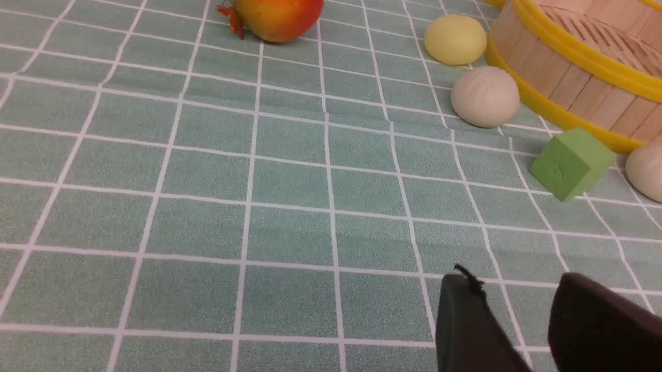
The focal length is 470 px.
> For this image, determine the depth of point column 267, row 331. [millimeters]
205 mm or so.
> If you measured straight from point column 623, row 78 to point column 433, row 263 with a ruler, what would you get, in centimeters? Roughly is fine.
Roughly 23 cm.
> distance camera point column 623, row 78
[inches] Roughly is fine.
Estimated at 14 in.
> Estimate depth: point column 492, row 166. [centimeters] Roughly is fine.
33 cm, roughly.
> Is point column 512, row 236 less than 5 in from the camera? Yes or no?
no
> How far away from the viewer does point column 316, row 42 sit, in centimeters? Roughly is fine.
39 cm, roughly.
